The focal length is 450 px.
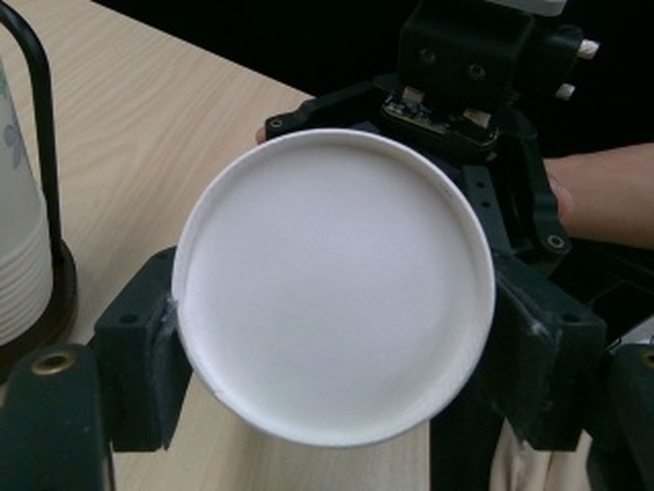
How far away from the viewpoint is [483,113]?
18.4 cm

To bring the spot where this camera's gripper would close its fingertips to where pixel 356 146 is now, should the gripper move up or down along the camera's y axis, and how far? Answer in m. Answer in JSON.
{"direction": "up", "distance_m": 0.025}

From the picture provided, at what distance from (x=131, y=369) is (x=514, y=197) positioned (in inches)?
6.10

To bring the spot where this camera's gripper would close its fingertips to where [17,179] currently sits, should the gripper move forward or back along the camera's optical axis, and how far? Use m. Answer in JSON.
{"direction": "forward", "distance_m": 0.029}

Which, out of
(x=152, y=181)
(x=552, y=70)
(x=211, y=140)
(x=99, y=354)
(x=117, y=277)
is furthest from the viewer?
(x=211, y=140)

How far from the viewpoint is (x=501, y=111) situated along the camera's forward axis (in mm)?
193

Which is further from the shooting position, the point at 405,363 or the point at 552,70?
the point at 552,70

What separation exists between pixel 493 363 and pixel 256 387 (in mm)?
43

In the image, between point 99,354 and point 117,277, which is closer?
point 99,354

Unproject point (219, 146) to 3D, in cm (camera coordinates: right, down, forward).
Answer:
(-8.7, -8.0, 35.2)

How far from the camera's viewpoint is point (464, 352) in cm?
7.7

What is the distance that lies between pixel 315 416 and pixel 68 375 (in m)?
0.041

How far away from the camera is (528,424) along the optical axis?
0.245 feet

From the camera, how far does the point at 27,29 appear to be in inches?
5.48

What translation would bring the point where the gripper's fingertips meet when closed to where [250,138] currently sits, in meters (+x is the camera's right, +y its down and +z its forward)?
(-0.066, -0.100, 0.263)

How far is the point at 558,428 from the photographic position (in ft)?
0.242

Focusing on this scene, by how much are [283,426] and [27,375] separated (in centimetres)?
4.1

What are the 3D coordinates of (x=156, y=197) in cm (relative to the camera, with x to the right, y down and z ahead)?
(-11.5, -3.2, 28.8)

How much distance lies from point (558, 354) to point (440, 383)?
0.019m

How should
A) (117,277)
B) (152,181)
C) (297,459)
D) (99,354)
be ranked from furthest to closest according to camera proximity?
(152,181) > (117,277) > (297,459) > (99,354)

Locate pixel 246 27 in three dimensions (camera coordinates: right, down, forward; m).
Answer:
(-0.093, -0.248, 0.497)

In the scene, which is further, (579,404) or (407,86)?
(407,86)

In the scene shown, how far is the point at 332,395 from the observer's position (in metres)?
0.078

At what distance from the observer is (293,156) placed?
7.9 cm

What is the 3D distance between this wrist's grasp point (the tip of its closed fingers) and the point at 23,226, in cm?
11.9

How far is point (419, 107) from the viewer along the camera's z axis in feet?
0.634
